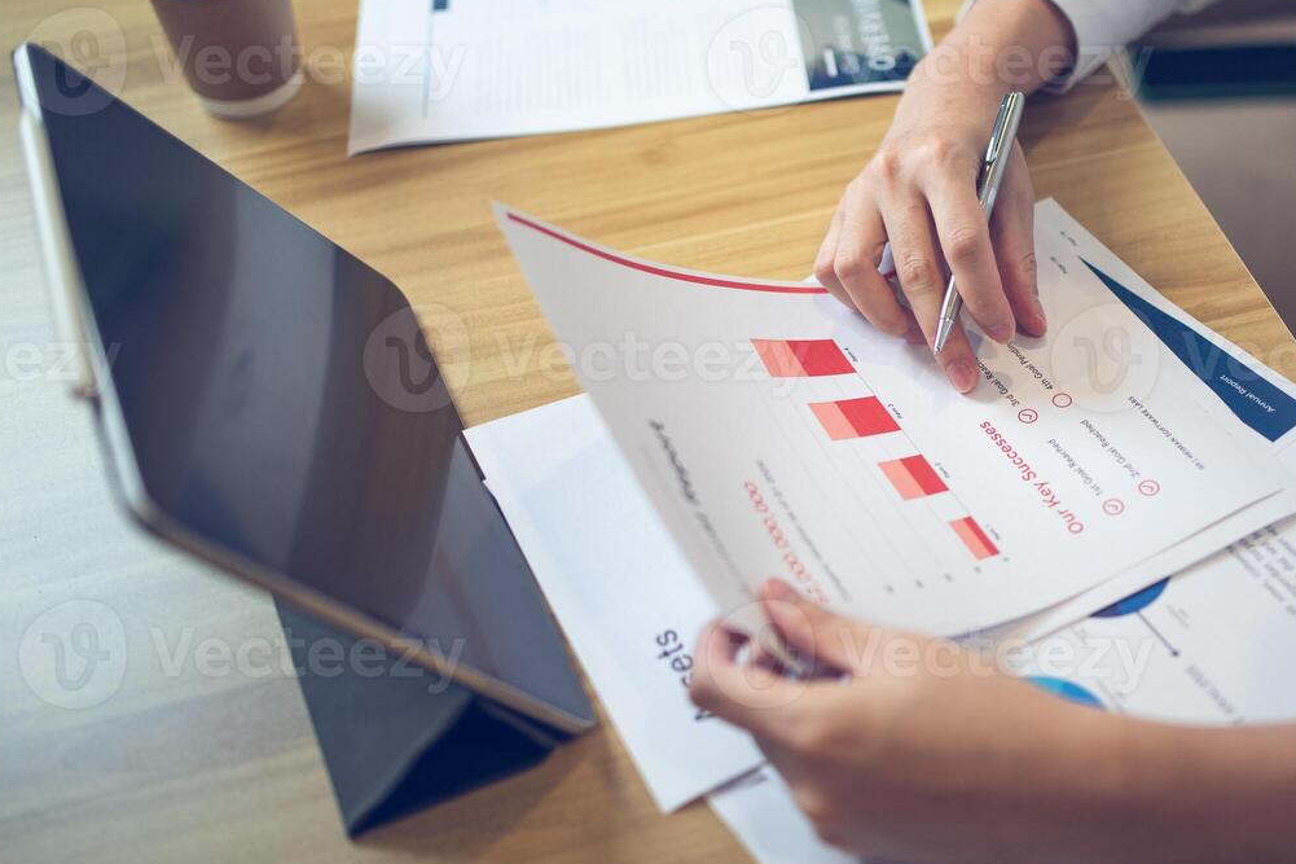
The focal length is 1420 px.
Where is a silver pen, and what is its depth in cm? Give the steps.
Location: (987, 198)
Edge pixels: (936, 352), (1016, 90)
Span in pixels = √((1016 − 936)² + (352 − 90)²) = 274 px
True span ≈ 12.2 cm
Distance from the camera = focal length × true span / span in pixels = 1420 × 12.2 / 274 = 63.2 cm
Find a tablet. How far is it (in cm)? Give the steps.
Location: (276, 399)
Edge pixels: (13, 56), (562, 729)
Span in pixels = √((562 − 13)² + (729 − 56)²) = 869 px
True span ≈ 29.5 cm
Distance from the camera = focal length × true span / span in pixels = 1420 × 29.5 / 869 = 48.2 cm
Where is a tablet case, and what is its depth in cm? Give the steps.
Location: (405, 732)
Edge pixels: (303, 693), (531, 766)
Span in pixels = √((531 − 303)² + (766 − 693)²) = 239 px
True span ≈ 8.4 cm
Distance from the camera = focal length × true span / span in pixels = 1420 × 8.4 / 239 = 49.9 cm
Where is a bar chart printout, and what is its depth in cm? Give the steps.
Location: (895, 441)
Edge pixels: (558, 337), (1260, 521)
Span in pixels = √((1260 − 558)² + (521 − 337)²) = 726 px
True span ≈ 27.9 cm
Distance from the camera = focal length × true span / span in pixels = 1420 × 27.9 / 726 = 54.6 cm
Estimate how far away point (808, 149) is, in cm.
70.1
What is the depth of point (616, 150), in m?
0.70
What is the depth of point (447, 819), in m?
0.49
